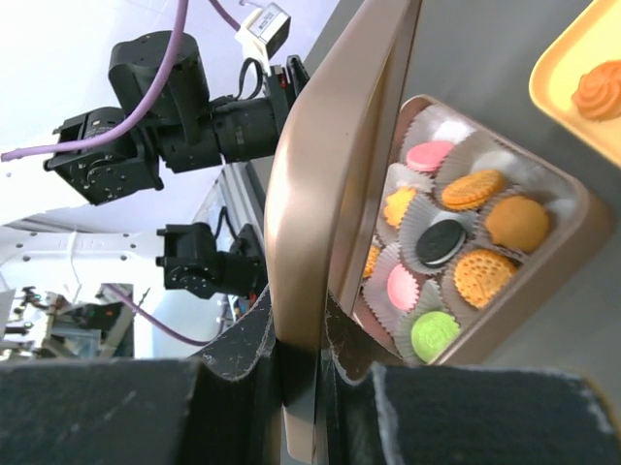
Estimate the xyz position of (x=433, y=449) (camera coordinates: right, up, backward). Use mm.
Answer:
(10, -17, -30)

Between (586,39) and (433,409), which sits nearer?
(433,409)

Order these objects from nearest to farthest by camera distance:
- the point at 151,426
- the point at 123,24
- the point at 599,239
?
the point at 151,426
the point at 599,239
the point at 123,24

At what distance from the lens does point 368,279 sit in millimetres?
383

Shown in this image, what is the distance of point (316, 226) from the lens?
0.07 meters

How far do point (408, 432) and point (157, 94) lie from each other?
0.31 metres

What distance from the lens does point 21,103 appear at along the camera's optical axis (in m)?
0.61

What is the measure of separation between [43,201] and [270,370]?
0.37 m

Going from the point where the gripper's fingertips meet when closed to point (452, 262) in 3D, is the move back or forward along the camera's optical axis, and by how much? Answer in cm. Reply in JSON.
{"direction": "forward", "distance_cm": 16.2}

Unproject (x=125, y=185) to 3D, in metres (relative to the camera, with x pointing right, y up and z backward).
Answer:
(-0.169, 0.046, -0.347)

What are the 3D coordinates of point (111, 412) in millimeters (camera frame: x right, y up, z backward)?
(-16, -14, -31)

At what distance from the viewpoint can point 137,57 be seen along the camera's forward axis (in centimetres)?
28.3

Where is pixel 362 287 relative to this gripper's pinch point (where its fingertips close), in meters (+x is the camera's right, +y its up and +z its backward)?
(0.056, -0.032, -0.235)

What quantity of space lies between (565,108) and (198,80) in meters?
0.28

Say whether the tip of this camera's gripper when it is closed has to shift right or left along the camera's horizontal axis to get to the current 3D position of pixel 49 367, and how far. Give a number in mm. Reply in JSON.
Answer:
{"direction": "left", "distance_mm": 19}

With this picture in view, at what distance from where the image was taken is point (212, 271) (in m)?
0.50

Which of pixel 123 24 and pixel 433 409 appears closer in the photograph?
pixel 433 409

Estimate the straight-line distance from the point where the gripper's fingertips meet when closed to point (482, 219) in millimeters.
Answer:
205

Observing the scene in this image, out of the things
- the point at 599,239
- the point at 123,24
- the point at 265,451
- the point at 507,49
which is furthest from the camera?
the point at 123,24

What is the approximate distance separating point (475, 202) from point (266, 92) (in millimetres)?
210

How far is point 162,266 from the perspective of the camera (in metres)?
0.47

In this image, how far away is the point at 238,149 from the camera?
13.99 inches

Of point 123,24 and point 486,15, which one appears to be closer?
point 486,15

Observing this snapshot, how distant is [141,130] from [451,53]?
311 mm

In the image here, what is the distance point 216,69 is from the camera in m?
0.66

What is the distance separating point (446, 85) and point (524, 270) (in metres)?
0.21

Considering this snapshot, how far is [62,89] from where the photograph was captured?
61.3 cm
